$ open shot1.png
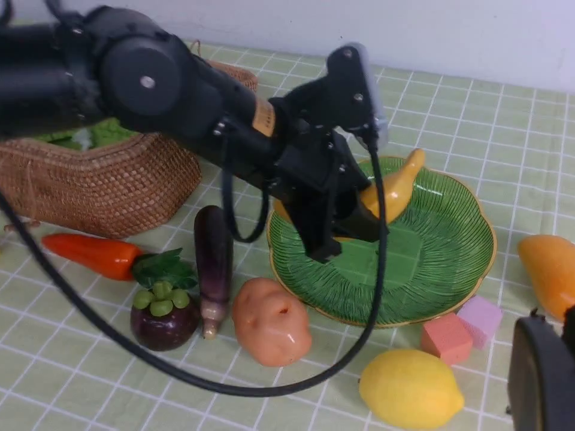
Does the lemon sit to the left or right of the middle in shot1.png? Right.
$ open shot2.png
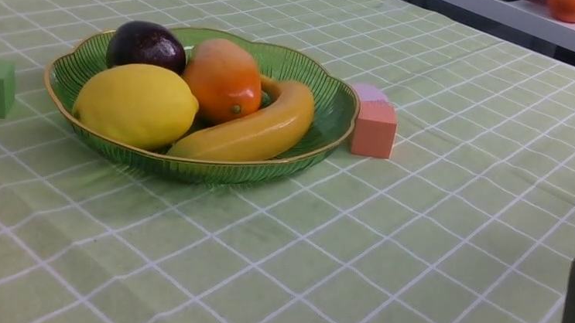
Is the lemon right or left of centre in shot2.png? Left.
